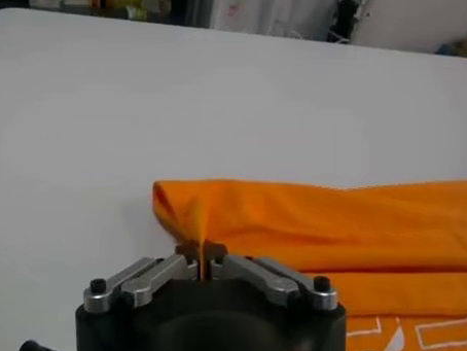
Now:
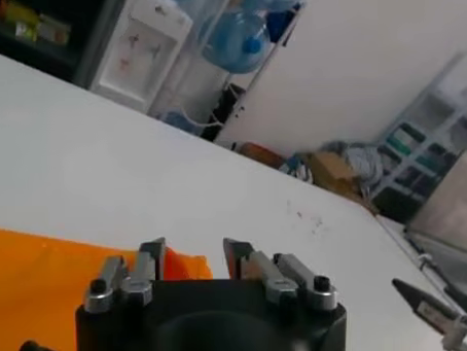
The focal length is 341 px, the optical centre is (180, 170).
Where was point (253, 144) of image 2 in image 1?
hidden
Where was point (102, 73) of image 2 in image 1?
[214, 26]
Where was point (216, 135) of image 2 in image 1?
hidden
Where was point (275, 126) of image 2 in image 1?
[407, 22]
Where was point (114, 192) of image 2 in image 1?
[344, 114]
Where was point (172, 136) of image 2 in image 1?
[351, 54]
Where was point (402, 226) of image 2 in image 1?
out of view
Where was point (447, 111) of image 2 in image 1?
out of view
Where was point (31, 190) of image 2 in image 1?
[285, 126]
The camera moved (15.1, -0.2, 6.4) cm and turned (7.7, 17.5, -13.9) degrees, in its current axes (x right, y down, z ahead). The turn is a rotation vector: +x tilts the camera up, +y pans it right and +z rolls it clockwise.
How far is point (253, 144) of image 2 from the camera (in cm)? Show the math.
In image 1: hidden, so can't triangulate
Estimated depth ≈ 226.7 cm
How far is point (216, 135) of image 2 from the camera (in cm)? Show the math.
In image 1: hidden, so can't triangulate
Estimated depth ≈ 180.1 cm
